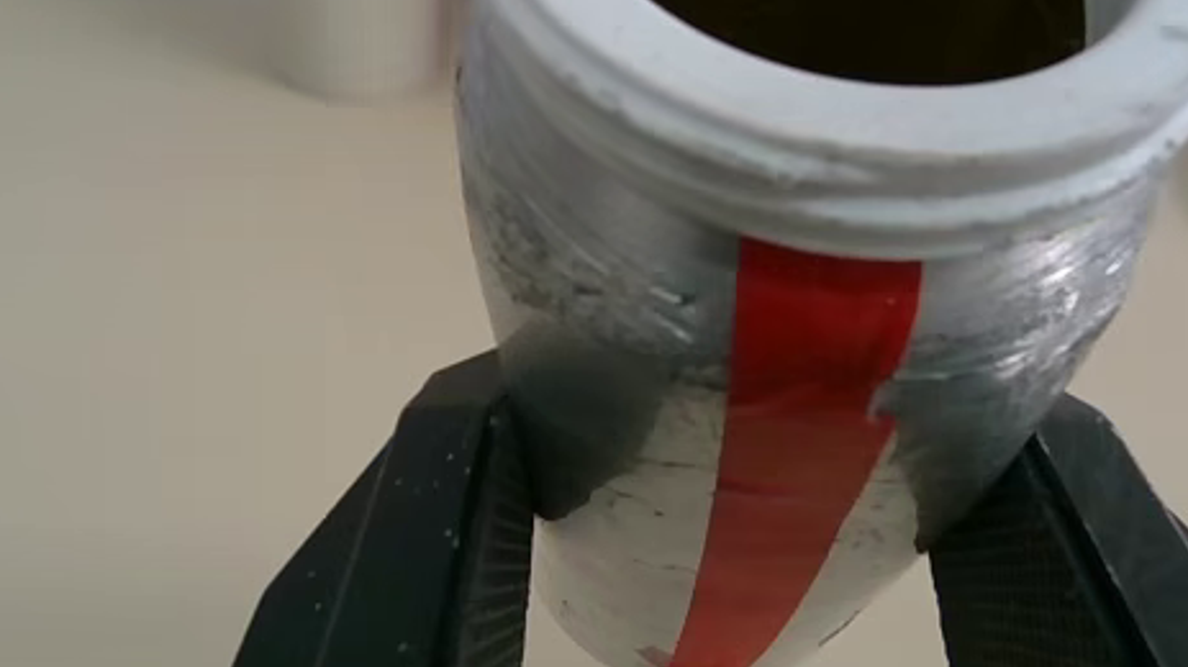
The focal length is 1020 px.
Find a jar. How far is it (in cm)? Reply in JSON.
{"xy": [794, 293], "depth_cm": 5.4}
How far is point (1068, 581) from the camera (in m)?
0.064
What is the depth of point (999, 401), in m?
0.062
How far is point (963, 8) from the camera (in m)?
0.070
